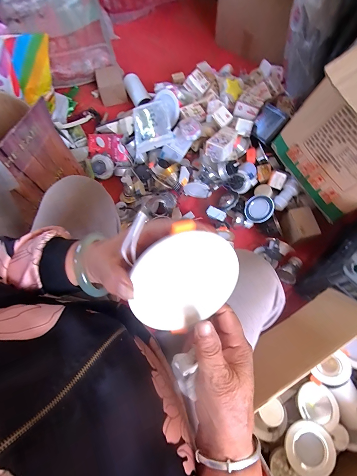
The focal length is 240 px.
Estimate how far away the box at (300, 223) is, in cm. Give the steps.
Edges: (281, 230), (315, 218)
Real size ≈ 12.0 cm
Size in the image = √((315 - 281)² + (230 - 218)²) = 36 px
Depth = focal length × real size / size in the image = 240 × 12.0 / 36 = 80.0 cm
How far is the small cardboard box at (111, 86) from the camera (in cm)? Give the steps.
Edges: (106, 66), (115, 105)
Real size ≈ 17.8 cm
Size in the image = √((115 - 106)² + (105 - 66)²) = 40 px
Depth = focal length × real size / size in the image = 240 × 17.8 / 40 = 106.8 cm
